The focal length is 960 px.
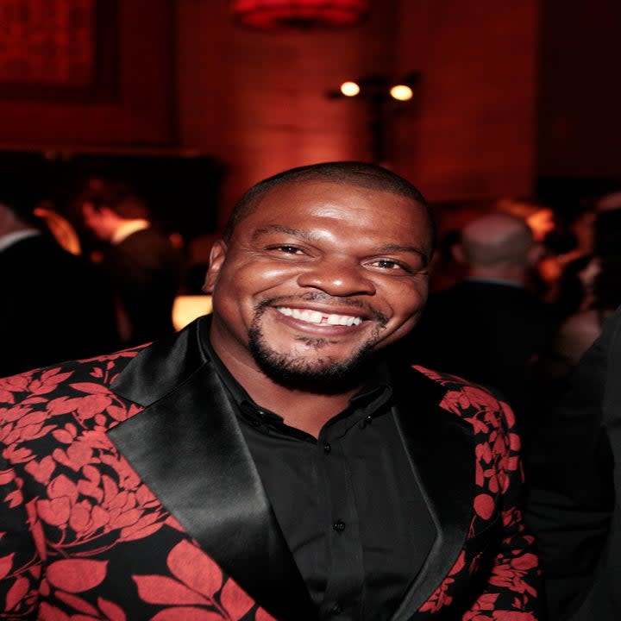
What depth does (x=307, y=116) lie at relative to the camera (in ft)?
31.4

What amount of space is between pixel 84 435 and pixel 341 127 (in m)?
8.52

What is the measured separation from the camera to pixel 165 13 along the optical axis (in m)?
9.09

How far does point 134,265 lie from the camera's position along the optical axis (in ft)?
14.9

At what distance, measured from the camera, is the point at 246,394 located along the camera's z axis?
4.84 ft

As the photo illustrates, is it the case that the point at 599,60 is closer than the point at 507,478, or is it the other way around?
the point at 507,478

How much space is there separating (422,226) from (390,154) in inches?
336

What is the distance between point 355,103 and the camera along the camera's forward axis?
9656mm

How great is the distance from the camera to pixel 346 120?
963 cm

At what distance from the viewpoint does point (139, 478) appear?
135 centimetres

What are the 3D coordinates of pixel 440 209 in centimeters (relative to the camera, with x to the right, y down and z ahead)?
(120, -93, 888)

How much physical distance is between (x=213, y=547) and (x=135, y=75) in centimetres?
829

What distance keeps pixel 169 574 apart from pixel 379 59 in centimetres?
888

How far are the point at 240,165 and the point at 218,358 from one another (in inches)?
316

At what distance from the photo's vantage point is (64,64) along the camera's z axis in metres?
8.72

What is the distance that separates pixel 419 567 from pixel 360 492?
143 mm

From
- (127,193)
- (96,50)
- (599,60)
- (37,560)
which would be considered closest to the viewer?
(37,560)

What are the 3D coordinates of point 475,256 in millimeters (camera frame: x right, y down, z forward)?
(561, -183, 3277)

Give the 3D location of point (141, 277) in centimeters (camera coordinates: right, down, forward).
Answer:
(-79, -15, 450)

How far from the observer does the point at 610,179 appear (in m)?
7.39

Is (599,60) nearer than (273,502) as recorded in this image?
No

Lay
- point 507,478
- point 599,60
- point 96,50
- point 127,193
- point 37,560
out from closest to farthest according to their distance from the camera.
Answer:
point 37,560 < point 507,478 < point 127,193 < point 599,60 < point 96,50
